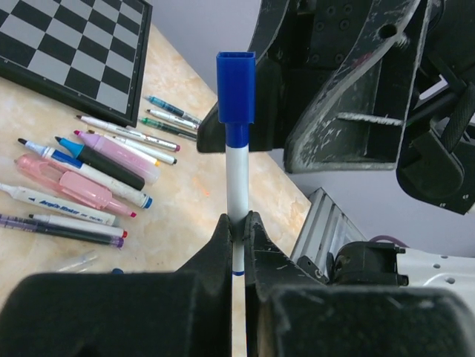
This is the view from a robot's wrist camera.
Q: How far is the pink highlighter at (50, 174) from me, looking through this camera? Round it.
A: 30 centimetres
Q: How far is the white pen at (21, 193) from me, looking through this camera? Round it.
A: 27 centimetres
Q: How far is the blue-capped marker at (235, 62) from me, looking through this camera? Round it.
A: 11 centimetres
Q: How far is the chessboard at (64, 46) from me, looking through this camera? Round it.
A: 38 centimetres
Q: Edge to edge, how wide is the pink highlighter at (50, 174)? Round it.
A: 2 centimetres
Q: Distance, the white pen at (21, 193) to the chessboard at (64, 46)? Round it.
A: 20 centimetres
